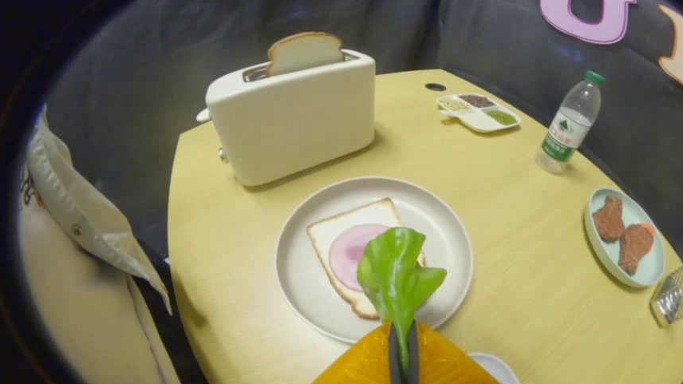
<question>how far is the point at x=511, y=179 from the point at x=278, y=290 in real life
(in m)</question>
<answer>0.386 m.</answer>
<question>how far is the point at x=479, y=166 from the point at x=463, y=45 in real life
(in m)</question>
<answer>0.605 m.</answer>
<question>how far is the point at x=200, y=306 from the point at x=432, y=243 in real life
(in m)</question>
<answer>0.301 m.</answer>
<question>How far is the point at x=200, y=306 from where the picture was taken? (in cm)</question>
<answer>26.1 cm.</answer>
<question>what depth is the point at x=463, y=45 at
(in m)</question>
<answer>0.663 m.</answer>
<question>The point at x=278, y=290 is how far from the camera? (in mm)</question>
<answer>268 mm.</answer>
